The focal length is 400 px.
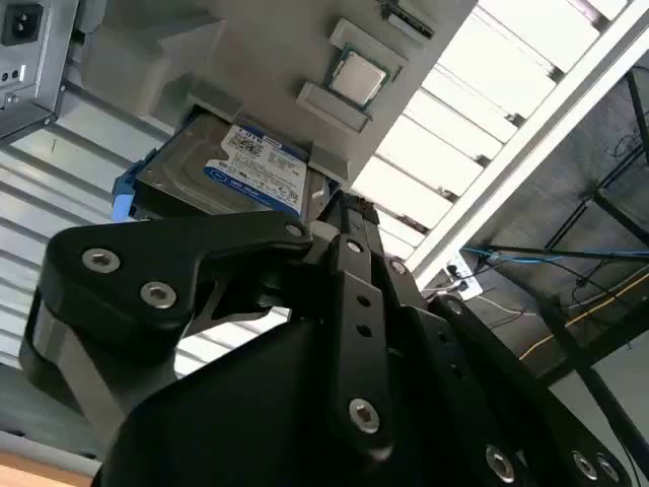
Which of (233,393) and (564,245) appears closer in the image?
(233,393)

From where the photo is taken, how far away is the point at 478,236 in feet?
4.409

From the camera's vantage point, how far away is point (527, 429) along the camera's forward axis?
0.291 feet

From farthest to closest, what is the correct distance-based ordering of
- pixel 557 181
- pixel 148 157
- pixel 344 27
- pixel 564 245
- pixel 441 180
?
pixel 564 245 > pixel 557 181 > pixel 441 180 > pixel 344 27 > pixel 148 157

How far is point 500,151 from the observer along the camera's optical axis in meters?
0.332

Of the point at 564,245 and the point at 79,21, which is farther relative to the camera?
the point at 564,245

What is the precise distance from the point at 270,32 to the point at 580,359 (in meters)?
1.335

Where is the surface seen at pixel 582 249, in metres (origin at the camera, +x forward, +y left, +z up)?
(1.351, -0.881, -0.025)

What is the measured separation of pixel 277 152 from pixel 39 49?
18.2cm

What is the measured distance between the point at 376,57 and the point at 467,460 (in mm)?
271

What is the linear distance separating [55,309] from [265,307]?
0.051 metres

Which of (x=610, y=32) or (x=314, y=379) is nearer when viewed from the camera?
(x=314, y=379)

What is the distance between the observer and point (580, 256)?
110.8 centimetres

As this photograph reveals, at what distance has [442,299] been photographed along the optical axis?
11.8 centimetres

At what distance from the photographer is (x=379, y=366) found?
76 millimetres

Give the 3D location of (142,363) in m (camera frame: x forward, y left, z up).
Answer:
(0.070, 0.032, -0.021)

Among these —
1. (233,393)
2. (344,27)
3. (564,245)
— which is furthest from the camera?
(564,245)

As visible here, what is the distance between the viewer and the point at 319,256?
0.114 m

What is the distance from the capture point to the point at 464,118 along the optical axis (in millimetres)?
319

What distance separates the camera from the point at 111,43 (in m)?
0.161

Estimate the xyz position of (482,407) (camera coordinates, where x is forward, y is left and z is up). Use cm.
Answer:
(7.7, -3.1, -3.2)

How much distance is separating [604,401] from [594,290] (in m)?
0.490

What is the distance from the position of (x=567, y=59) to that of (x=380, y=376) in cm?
31.9
